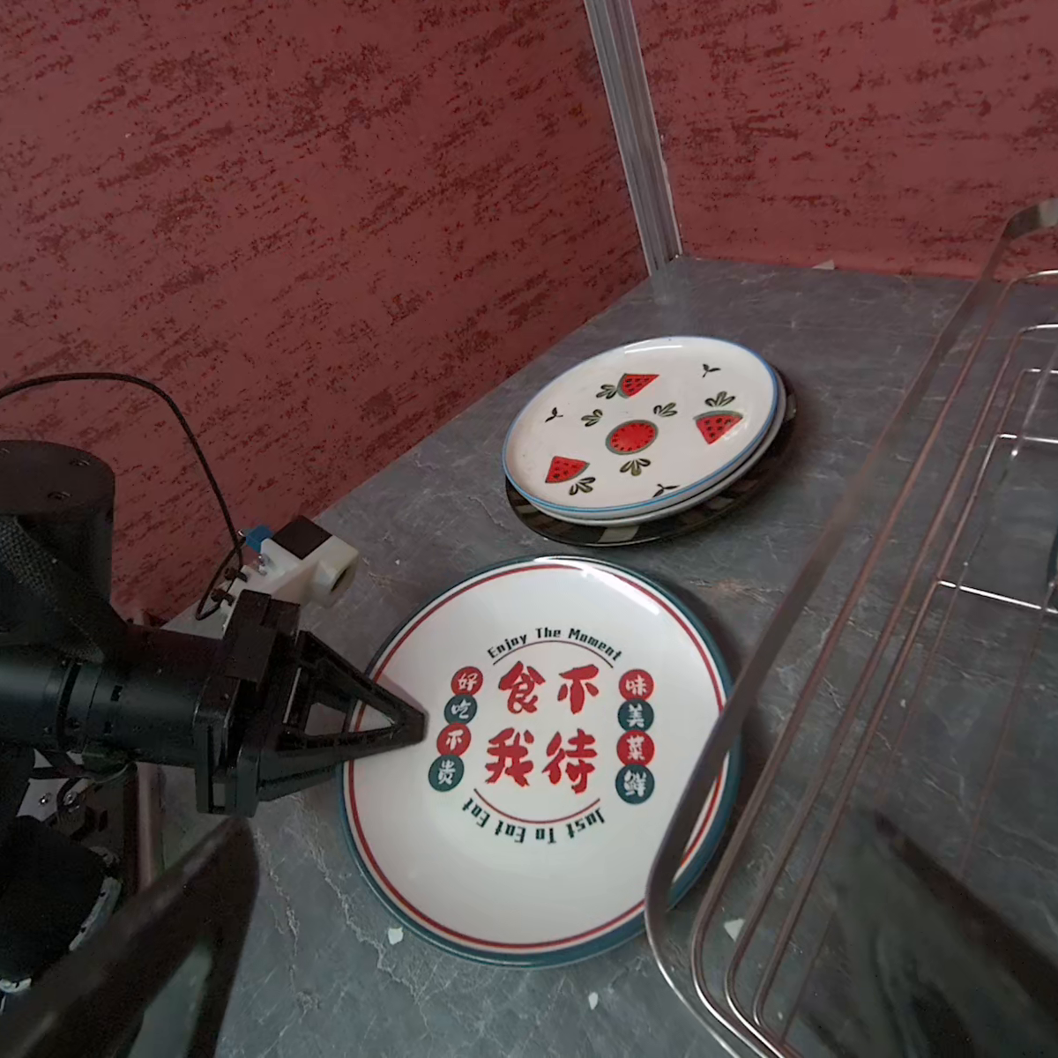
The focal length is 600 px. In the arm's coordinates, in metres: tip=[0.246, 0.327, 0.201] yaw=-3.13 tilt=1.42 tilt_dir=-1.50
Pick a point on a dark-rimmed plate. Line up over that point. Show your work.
Dark-rimmed plate: at (662, 532)
Going straight down, the gripper lands: below the image
Error right in the image ≈ 0.029 m
Error up in the image ≈ 0.252 m
Image right, in the arm's axes = (cos(yaw), sin(yaw)) = (cos(-3.13), sin(-3.13)) = (-1.000, -0.012)
Image up, in the arm's axes = (-sin(yaw), cos(yaw)) = (0.012, -1.000)
Move = error right × image right + error up × image up = 0.029 × (-1.000, -0.012) + 0.252 × (0.012, -1.000) = (-0.026, -0.252) m
Target = tip + move = (0.246, 0.327) + (-0.026, -0.252) = (0.220, 0.075) m
Length of the move = √((-0.026)² + (-0.252)²) = 0.253 m
Lined up already (within 0.02 m)? 0.253 ≥ 0.02, so no
